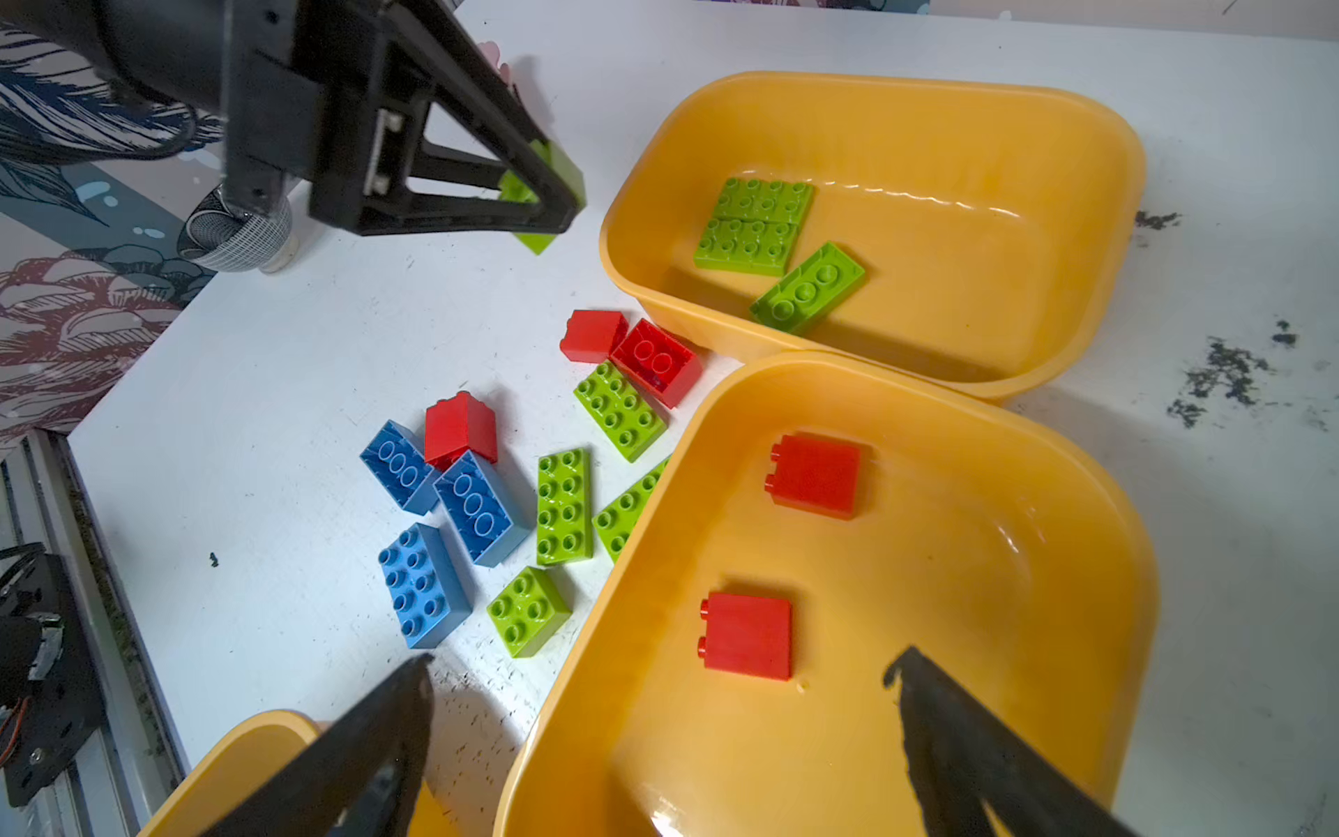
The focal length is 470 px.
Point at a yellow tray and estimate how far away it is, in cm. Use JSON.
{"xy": [978, 184], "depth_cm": 27.3}
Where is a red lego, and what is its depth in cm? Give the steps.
Pixel: (746, 643)
Opposite edges: (705, 632), (790, 640)
Apparent span = √((790 - 705)² + (640 - 632)²) = 85 px
Real span ≈ 3.9 cm
Depth = focal length × real span / apparent span = 470 × 3.9 / 85 = 21.6 cm
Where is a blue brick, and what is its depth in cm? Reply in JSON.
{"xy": [490, 527], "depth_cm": 28.7}
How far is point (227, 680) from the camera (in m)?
0.32
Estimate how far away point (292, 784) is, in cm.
6.4
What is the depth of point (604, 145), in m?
0.42
